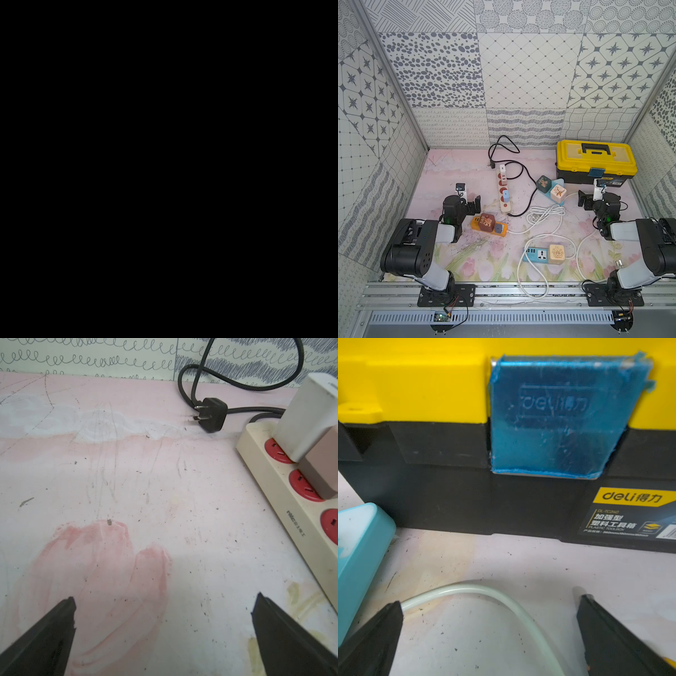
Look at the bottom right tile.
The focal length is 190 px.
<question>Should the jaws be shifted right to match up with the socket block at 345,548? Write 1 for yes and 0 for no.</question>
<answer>0</answer>
